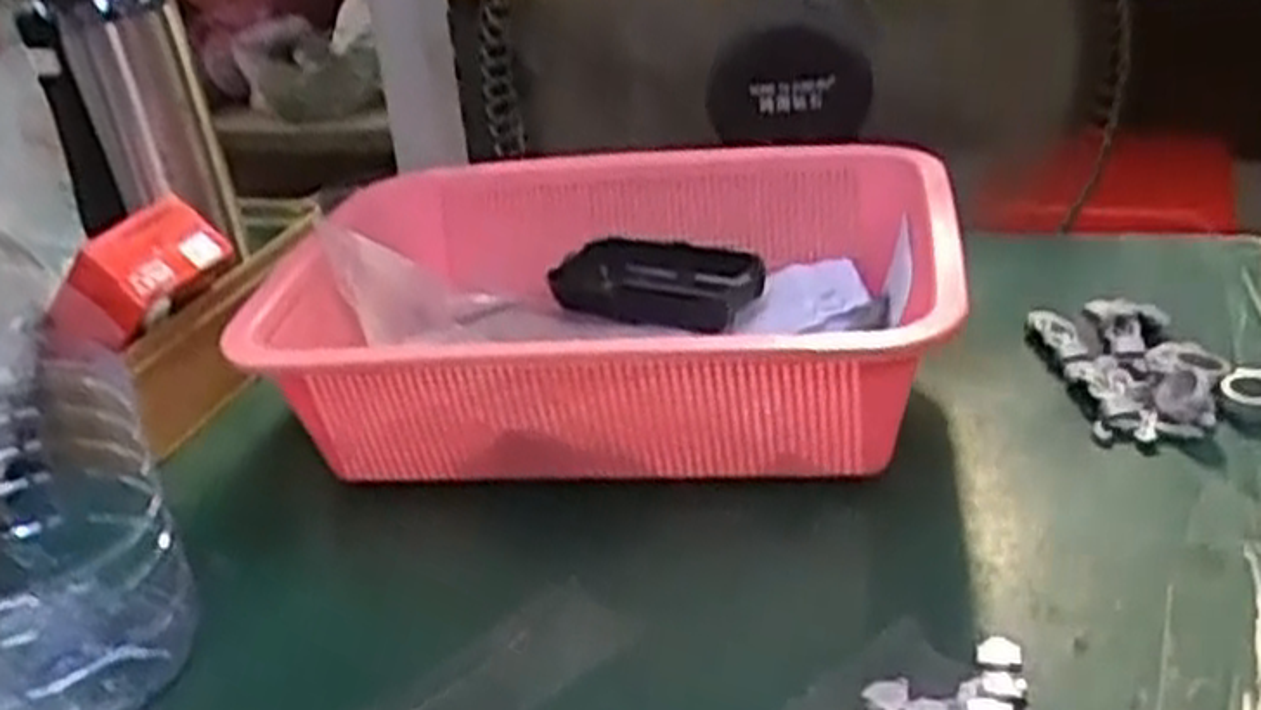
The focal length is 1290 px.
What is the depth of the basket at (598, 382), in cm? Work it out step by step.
Endpoints: (232, 317), (969, 308)
Actual span ≈ 34.1 cm
Span in the image = √((969 − 232)² + (317 − 308)²) = 737 px
Distance from the camera = focal length × actual span / span in the image = 1290 × 34.1 / 737 = 59.7 cm
